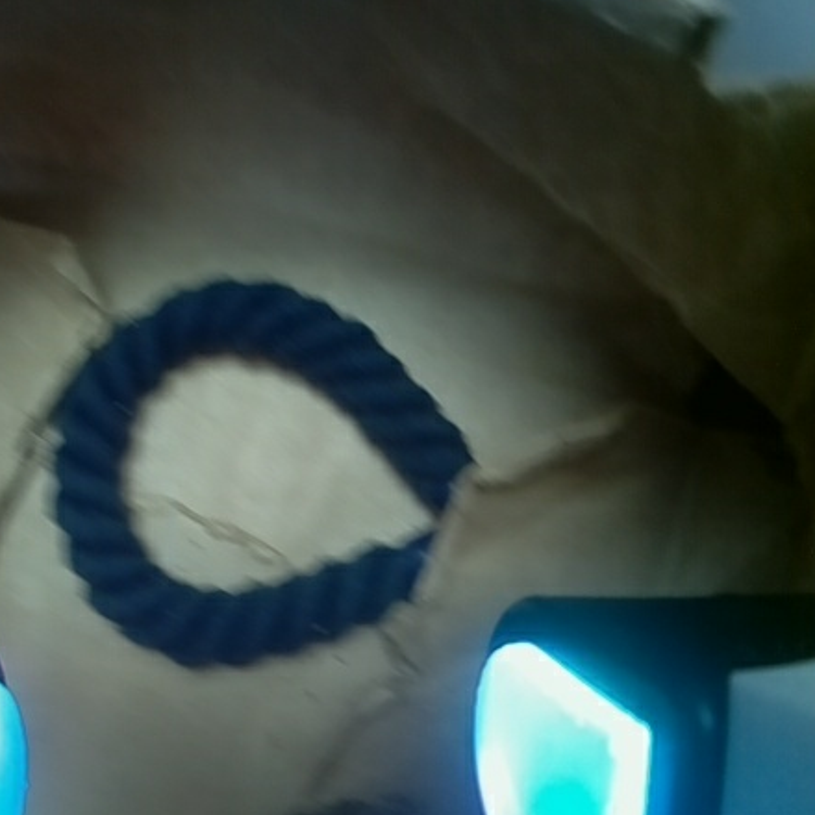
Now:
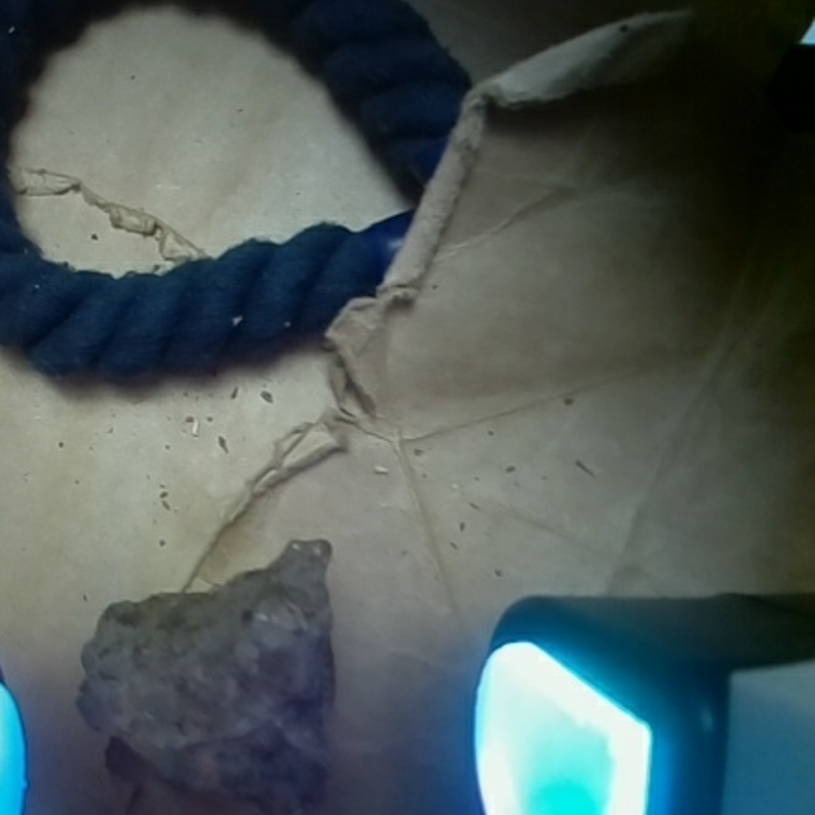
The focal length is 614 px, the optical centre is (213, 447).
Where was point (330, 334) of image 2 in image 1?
[386, 630]
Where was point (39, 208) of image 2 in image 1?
[153, 526]
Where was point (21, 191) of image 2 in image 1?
[136, 513]
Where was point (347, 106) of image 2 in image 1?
[372, 439]
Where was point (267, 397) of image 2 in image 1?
[341, 661]
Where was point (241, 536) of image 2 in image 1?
[335, 767]
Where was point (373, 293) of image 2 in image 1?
[413, 601]
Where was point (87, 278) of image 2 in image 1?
[207, 600]
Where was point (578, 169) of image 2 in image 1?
[545, 498]
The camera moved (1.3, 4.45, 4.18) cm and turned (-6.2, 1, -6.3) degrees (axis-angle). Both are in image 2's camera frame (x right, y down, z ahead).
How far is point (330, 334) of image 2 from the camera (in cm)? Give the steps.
Same point in image 1: (386, 630)
Lens distortion: small
Without the rotation = (386, 630) rotated by (6.2, -1, 6.3) degrees = (353, 576)
Shift in y = 576 - 334 = 242 px
Pixels from centre = 576 - 447 = 129 px
Depth = (focal length · move down - pixels from centre · move ahead) / shift = (614 · 4.45 - 129 · 4.18) / 242 = (2732.3 - 539.22) / 242 = 2193.08 / 242 = 9.1 cm
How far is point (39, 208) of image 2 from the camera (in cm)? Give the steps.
Same point in image 1: (153, 526)
Lens distortion: small
Without the rotation = (153, 526) rotated by (6.2, -1, 6.3) degrees = (138, 452)
Shift in y = 452 - 208 = 244 px
Pixels from centre = 452 - 447 = 5 px
Depth = (focal length · move down - pixels from centre · move ahead) / shift = (614 · 4.45 - 5 · 4.18) / 244 = (2732.3 - 20.9) / 244 = 2711.4 / 244 = 11.1 cm
